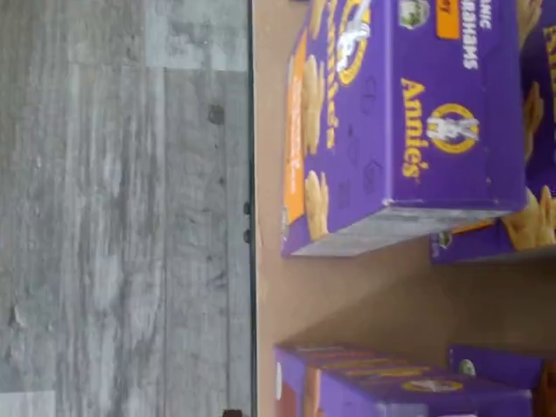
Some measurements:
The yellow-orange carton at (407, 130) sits 6 in from the camera.
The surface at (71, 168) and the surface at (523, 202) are 13 in apart.
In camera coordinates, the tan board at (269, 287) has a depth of 14 in.
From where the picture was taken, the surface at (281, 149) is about 14 in away.
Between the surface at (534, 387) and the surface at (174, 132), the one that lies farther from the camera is the surface at (174, 132).
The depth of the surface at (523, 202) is 6 in.
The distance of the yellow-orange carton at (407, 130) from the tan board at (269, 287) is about 8 in.
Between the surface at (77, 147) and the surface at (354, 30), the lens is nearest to the surface at (354, 30).
